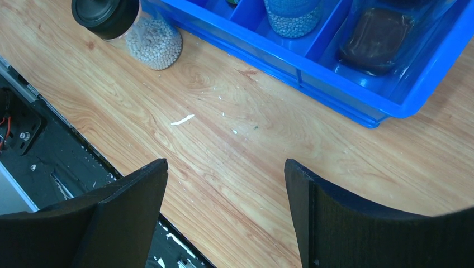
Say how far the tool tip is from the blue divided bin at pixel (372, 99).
11.1 cm
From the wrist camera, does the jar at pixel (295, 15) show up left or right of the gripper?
Right
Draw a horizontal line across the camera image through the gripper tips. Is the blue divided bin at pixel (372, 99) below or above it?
Above
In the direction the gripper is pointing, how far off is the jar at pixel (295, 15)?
14.9 cm
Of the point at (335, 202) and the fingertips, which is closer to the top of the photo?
The fingertips
